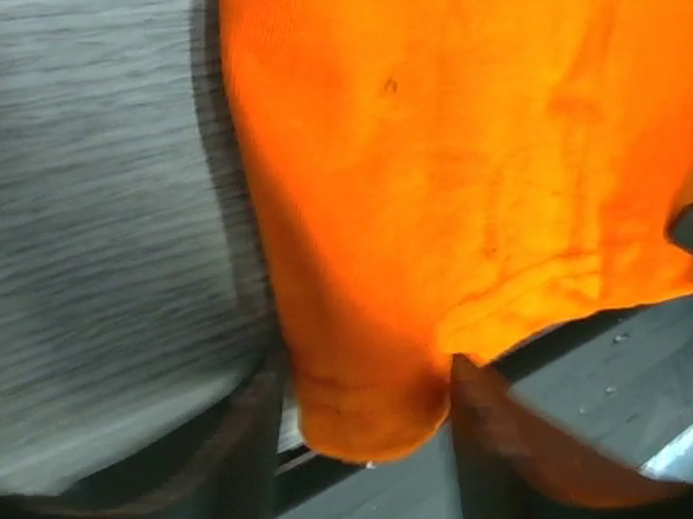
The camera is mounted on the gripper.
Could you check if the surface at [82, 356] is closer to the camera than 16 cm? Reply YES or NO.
YES
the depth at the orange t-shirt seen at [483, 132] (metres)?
0.153 m
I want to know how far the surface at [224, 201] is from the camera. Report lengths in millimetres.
128 mm
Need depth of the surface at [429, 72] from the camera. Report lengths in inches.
5.4 in
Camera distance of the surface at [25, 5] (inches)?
3.8 in
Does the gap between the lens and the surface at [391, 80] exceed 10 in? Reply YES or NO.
NO
